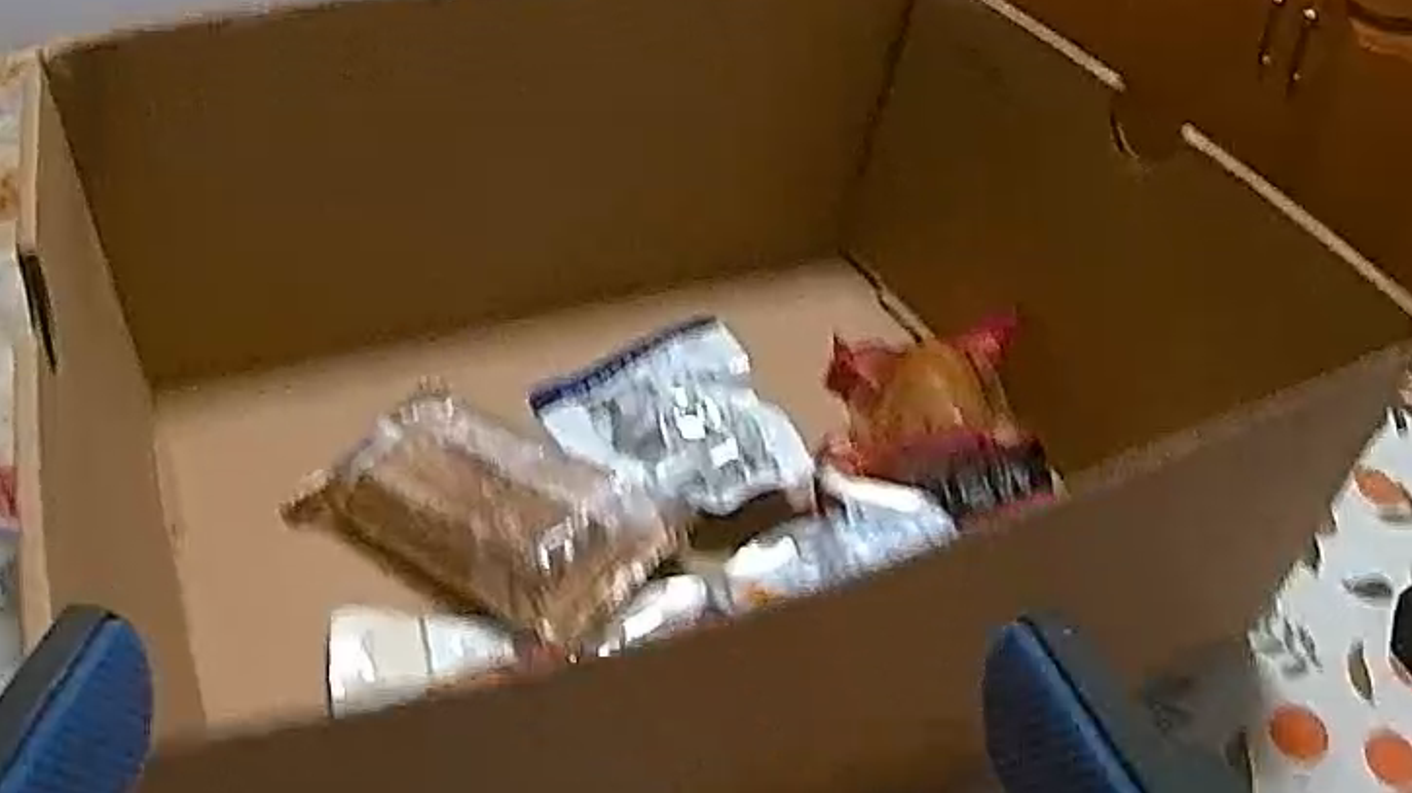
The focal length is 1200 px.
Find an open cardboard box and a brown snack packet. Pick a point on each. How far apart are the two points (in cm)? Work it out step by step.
Open cardboard box: at (739, 758), depth ≈ 20.2 cm
Brown snack packet: at (501, 527), depth ≈ 31.5 cm
Offset in the image plane ≈ 5.3 cm
Depth offset = 31.5 - 20.2 = 11.3 cm
Total distance = √(offset in the image plane² + depth offset²) = √(5.3² + 11.3²) = 12.5 cm
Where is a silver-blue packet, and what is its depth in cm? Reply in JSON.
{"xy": [680, 410], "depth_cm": 36.2}
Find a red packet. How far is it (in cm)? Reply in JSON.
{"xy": [943, 415], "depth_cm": 34.6}
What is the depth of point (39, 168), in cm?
26.1
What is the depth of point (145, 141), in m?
0.336
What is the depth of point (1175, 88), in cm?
153.7
